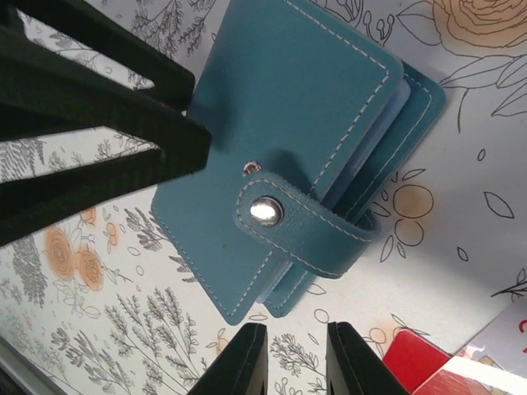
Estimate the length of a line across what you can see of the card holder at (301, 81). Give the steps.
Real size ≈ 10.0 cm
Edges: (210, 297), (350, 27)
Apparent size = √((350 − 210)² + (297 − 27)²) = 304 px
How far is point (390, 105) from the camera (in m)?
0.095
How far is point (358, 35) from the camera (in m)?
0.094
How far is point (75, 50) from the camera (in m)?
0.209
